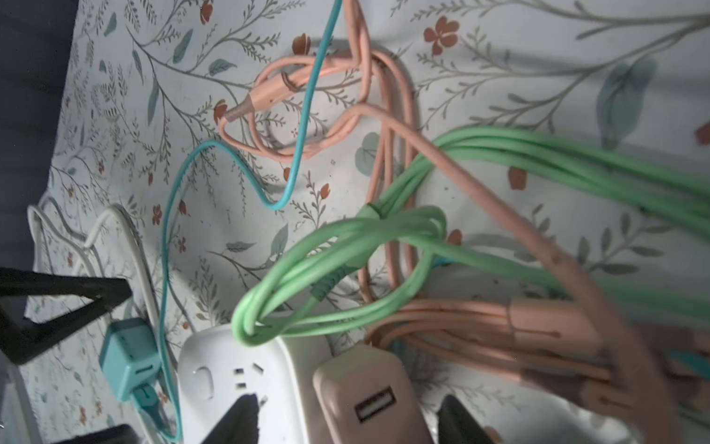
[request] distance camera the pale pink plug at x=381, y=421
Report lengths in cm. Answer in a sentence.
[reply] The range from the camera to the pale pink plug at x=381, y=421 is 9.5 centimeters.
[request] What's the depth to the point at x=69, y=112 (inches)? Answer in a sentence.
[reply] Looking through the camera, the point at x=69, y=112 is about 14.9 inches away.
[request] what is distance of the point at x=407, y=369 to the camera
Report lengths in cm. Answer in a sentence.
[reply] The distance between the lens and the point at x=407, y=369 is 13.6 centimeters.
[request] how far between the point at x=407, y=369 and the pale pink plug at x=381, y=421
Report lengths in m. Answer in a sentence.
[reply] A straight line from the point at x=407, y=369 to the pale pink plug at x=381, y=421 would be 0.043 meters long.
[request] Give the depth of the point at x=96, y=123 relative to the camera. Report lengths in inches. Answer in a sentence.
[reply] The point at x=96, y=123 has a depth from the camera of 13.2 inches.
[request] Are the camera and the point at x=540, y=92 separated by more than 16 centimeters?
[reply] no
